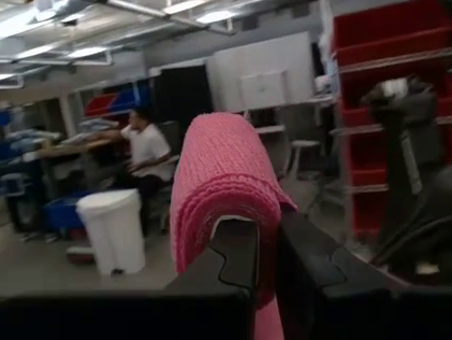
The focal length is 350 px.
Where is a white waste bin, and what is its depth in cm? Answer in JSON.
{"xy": [115, 232], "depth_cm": 255.9}
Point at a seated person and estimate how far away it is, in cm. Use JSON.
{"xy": [143, 145], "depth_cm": 297.9}
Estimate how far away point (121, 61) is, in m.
5.76
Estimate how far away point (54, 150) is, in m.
3.49
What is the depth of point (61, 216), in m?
3.01
